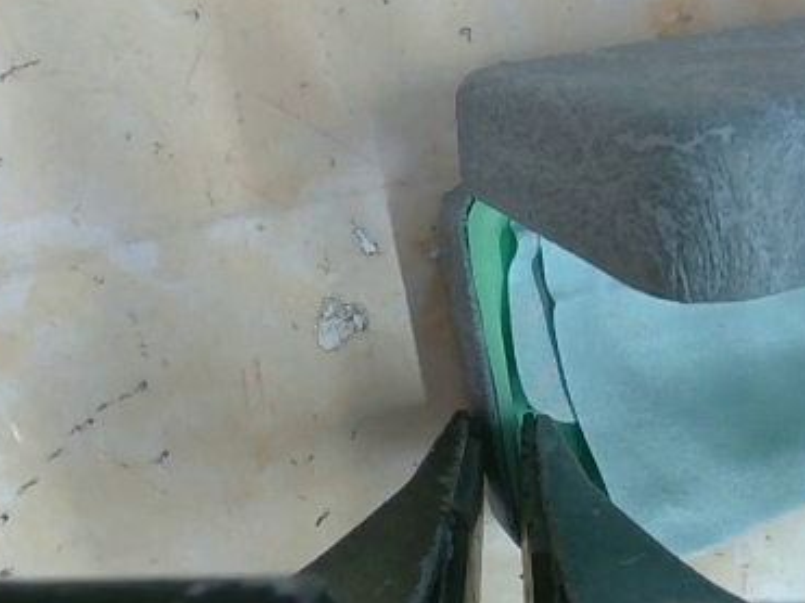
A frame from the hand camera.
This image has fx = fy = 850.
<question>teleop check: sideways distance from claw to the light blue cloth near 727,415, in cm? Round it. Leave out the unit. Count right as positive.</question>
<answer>+4</answer>
